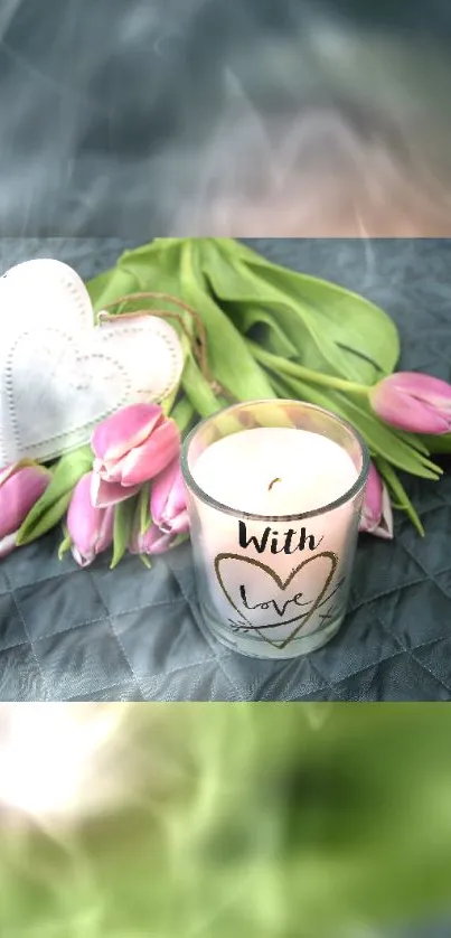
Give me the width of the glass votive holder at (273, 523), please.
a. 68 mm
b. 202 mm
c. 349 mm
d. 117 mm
a.
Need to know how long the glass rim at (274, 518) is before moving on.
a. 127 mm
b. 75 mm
b.
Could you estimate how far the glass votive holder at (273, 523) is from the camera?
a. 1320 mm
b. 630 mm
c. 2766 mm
b.
